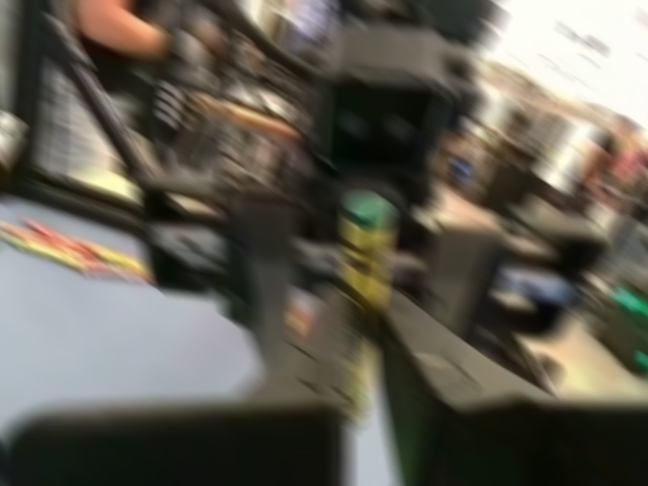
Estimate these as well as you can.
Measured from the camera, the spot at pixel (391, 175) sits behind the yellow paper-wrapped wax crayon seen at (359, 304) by 8.7 cm.
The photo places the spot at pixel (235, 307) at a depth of 17.5 cm.
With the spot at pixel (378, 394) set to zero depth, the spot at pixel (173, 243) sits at -29.0 cm.
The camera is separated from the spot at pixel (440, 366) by 6.7 cm.
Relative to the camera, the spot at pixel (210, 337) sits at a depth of 46.1 cm.
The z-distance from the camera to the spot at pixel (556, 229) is 17.1 cm.
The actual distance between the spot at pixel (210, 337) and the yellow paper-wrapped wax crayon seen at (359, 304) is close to 39.4 cm.
